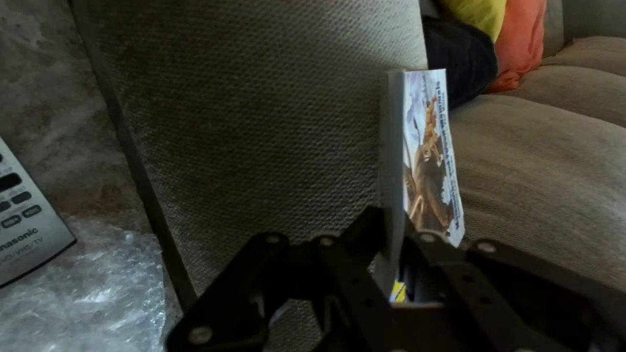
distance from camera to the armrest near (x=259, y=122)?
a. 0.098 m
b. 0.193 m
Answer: b. 0.193 m
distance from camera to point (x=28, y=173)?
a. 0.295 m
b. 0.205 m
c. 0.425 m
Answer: b. 0.205 m
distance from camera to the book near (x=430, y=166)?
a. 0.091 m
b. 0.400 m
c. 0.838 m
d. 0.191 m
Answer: d. 0.191 m
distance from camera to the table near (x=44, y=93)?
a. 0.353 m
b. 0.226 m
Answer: b. 0.226 m
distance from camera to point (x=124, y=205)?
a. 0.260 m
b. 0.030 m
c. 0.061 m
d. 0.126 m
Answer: a. 0.260 m
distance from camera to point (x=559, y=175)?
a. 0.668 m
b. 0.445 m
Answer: b. 0.445 m
